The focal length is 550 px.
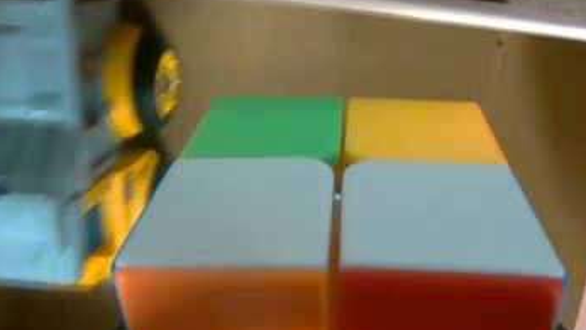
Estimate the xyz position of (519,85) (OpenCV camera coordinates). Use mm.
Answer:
(79, -28, 188)

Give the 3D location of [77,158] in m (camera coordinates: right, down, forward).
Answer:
(-0.056, -0.002, 0.144)

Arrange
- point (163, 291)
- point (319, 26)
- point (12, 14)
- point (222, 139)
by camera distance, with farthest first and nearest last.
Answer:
point (319, 26) > point (12, 14) > point (222, 139) > point (163, 291)

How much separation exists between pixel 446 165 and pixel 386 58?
12.5 centimetres

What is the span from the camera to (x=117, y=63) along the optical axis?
6.51 inches

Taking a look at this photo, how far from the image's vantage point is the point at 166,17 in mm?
197

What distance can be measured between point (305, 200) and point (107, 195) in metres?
0.108

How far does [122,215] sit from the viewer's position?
0.569 ft

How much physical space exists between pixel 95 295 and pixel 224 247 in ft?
0.629

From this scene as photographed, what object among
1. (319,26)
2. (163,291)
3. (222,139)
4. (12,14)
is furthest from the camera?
(319,26)

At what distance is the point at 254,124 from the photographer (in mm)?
92

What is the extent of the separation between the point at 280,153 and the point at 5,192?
0.090 m

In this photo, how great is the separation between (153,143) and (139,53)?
36 mm

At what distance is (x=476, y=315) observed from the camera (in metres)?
0.063

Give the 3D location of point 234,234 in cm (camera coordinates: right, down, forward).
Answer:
(-0.7, 0.8, 6.8)

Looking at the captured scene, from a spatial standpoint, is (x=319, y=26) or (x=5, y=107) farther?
(x=319, y=26)

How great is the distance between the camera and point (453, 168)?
7.8cm

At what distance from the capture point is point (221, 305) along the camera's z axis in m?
0.065

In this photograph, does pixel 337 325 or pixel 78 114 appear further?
pixel 78 114

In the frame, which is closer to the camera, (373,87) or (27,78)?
(27,78)

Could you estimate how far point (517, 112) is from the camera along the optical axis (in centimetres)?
18.6

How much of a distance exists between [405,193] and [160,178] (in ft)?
0.470

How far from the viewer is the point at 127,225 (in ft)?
0.581
